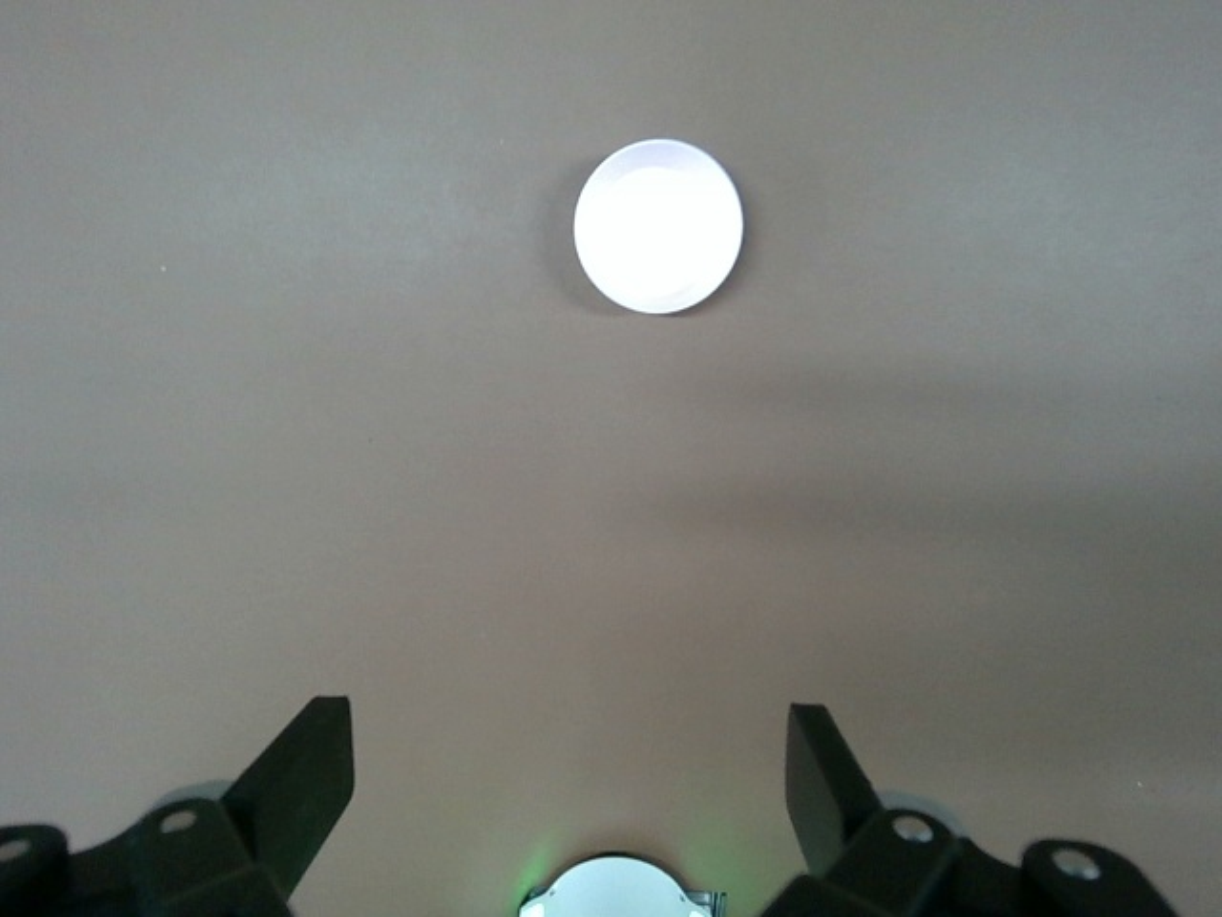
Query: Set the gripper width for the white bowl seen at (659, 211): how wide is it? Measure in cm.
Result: I'd estimate 12.4 cm.
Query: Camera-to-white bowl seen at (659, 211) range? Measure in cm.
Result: It's 56.1 cm away.
